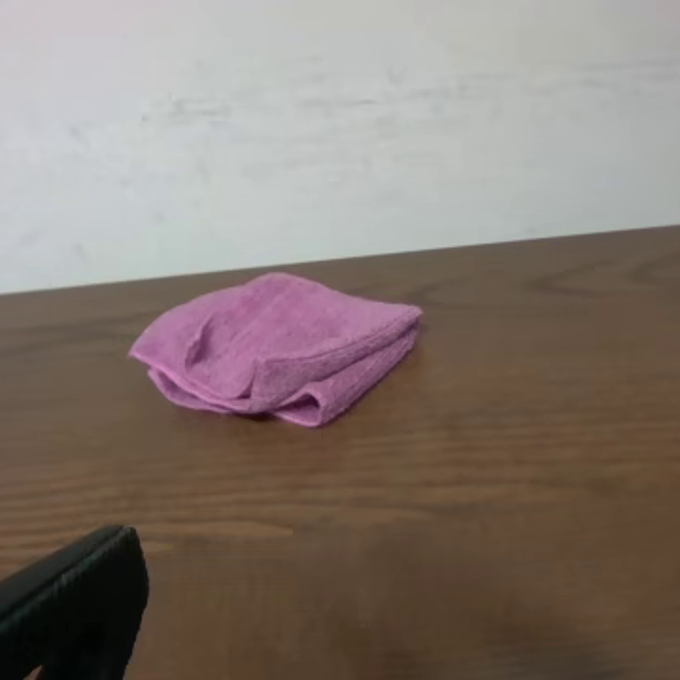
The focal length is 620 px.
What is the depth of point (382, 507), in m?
0.335
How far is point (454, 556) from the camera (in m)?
0.304
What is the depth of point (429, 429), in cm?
38.8
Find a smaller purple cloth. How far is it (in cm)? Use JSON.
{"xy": [303, 365], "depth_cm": 39.1}
